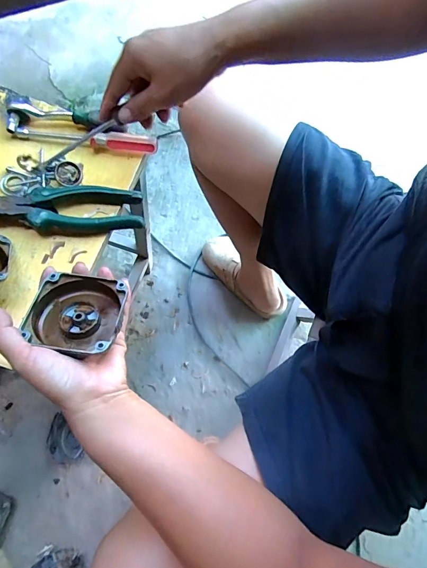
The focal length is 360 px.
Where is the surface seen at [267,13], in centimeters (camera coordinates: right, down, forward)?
(4.4, -22.1, 29.7)

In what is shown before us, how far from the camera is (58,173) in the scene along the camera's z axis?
458 mm

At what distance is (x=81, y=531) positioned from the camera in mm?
713

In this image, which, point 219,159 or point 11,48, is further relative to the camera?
point 11,48

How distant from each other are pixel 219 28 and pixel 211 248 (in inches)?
23.47

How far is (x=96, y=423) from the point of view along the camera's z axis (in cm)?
29.0

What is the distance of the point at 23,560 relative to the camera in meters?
0.67

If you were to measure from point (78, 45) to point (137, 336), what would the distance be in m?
0.96

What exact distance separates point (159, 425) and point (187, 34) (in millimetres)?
338

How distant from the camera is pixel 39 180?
1.478 ft

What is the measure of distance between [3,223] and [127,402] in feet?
0.90

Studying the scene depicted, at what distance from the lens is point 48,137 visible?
474 mm

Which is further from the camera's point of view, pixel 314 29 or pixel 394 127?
pixel 394 127

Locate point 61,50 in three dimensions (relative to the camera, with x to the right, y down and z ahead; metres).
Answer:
(-0.474, -0.728, 1.132)

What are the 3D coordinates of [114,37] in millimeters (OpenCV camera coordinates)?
(-316, -784, 1157)

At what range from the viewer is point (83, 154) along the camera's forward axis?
473 millimetres

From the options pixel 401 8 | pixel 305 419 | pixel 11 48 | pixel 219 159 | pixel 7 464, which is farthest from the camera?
pixel 11 48

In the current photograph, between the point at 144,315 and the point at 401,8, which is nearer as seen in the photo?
the point at 401,8

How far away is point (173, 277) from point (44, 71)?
31.03 inches

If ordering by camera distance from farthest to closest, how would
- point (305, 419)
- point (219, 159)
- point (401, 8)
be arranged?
1. point (219, 159)
2. point (305, 419)
3. point (401, 8)

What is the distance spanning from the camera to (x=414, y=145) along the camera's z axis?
1.20 metres

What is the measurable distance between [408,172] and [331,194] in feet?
3.14

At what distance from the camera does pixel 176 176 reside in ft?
3.17
